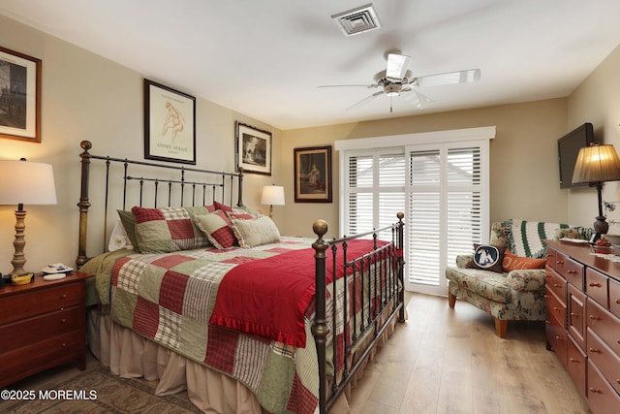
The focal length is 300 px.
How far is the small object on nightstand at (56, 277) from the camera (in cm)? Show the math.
Edges: (43, 278), (66, 275)
True span ≈ 15.5 cm
Apparent span = sqrt((66 - 43)^2 + (278 - 275)^2) = 23 px
Distance from the camera = focal length * true span / apparent span = 300 * 15.5 / 23 = 202.2 cm
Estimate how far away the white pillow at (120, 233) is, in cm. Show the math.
Edges: (119, 219), (119, 249)
True span ≈ 25.2 cm
Apparent span = 249 - 219 = 30 px
Distance from the camera = focal length * true span / apparent span = 300 * 25.2 / 30 = 252.0 cm
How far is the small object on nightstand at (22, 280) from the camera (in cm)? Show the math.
Edges: (11, 280), (33, 277)
True span ≈ 13.8 cm
Apparent span = sqrt((33 - 11)^2 + (280 - 277)^2) = 22 px
Distance from the camera = focal length * true span / apparent span = 300 * 13.8 / 22 = 188.2 cm
